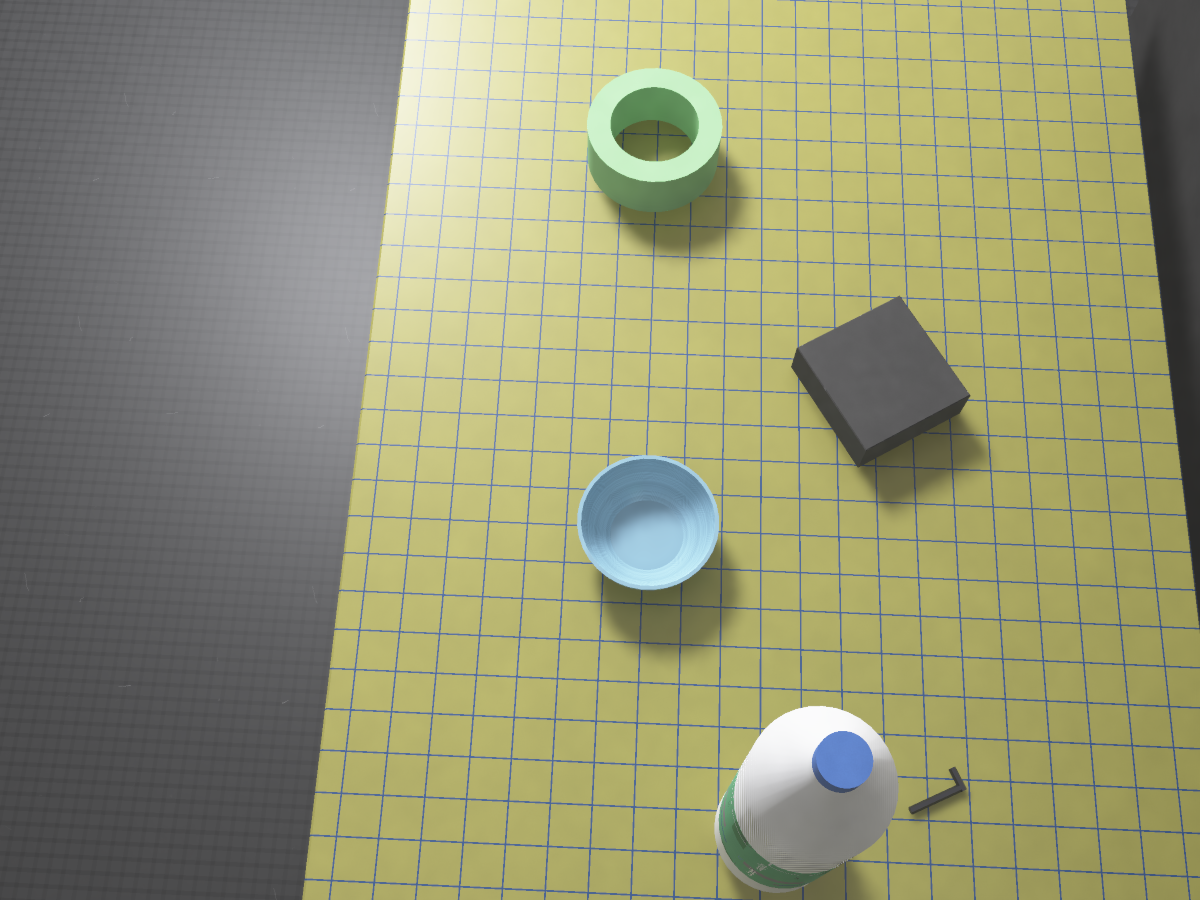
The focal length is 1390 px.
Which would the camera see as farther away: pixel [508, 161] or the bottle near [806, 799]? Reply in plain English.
Of pixel [508, 161] and the bottle near [806, 799], the more remote from the camera is pixel [508, 161].

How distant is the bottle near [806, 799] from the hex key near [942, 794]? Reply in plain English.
The straight-line distance between the hex key near [942, 794] and the bottle near [806, 799] is 30.5 cm.

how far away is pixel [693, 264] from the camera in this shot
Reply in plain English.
The z-distance from the camera to pixel [693, 264] is 119.5 cm.

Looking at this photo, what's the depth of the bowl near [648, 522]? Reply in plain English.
From the viewpoint of this photo, the bowl near [648, 522] is 110.3 cm away.

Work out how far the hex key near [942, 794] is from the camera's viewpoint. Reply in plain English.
The hex key near [942, 794] sits 102.4 cm from the camera.

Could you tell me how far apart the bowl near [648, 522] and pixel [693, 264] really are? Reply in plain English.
Taking depth into account, the bowl near [648, 522] and pixel [693, 264] are 23.9 cm apart.

